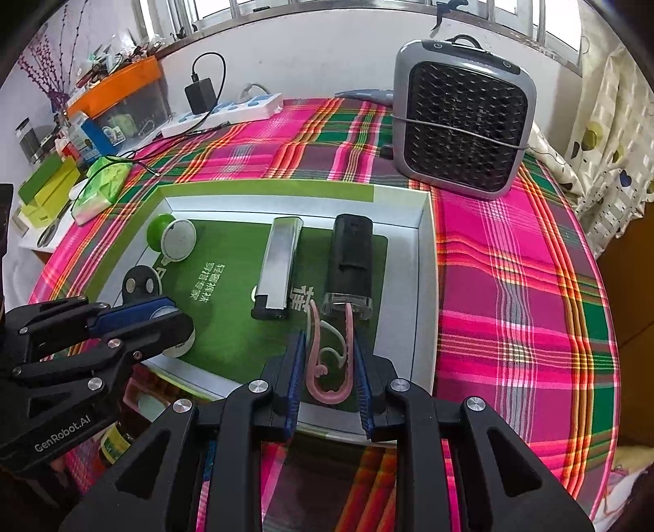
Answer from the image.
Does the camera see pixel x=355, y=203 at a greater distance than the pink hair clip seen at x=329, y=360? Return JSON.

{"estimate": true}

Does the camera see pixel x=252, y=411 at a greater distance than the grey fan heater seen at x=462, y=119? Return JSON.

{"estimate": false}

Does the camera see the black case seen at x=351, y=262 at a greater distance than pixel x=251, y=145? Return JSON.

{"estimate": false}

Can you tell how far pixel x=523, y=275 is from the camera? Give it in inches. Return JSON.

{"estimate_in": 5.7}

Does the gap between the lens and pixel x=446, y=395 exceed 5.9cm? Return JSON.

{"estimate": true}

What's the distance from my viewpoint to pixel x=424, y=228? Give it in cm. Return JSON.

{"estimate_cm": 15.0}

